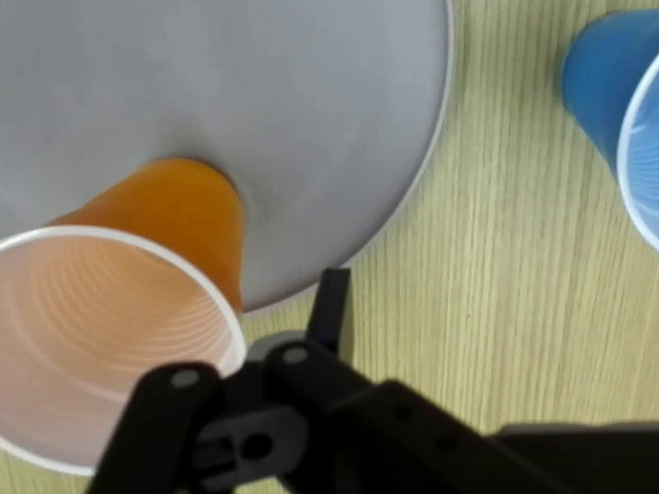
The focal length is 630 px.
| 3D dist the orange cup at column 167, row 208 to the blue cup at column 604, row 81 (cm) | 15.9 |
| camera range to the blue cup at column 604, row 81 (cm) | 21.1 |
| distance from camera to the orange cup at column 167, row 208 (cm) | 22.3 |
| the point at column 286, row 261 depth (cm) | 32.5 |
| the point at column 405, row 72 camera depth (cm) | 28.5 |
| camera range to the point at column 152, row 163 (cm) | 30.0 |
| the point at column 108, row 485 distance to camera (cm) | 9.1 |
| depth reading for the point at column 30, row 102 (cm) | 29.6 |
